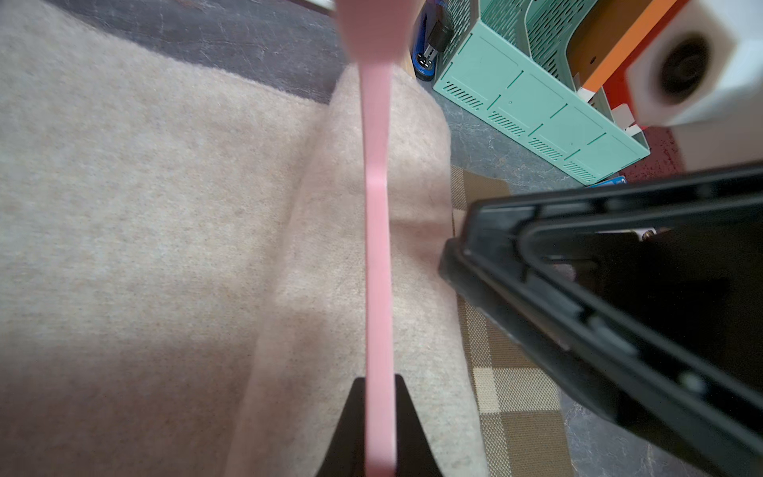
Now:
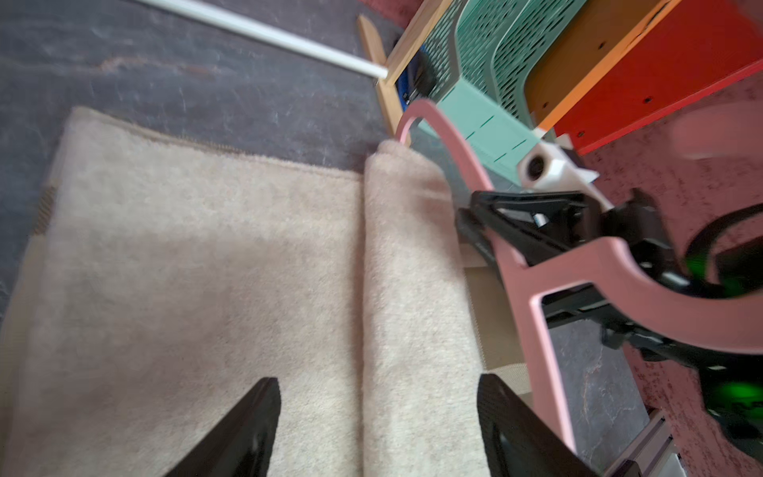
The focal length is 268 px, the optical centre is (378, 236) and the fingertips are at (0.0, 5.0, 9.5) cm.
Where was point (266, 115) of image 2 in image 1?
[251, 50]
